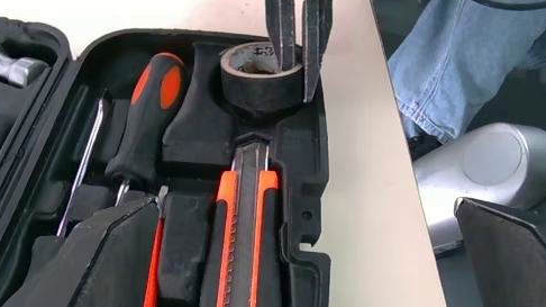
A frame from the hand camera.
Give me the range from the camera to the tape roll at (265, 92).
9.2 inches
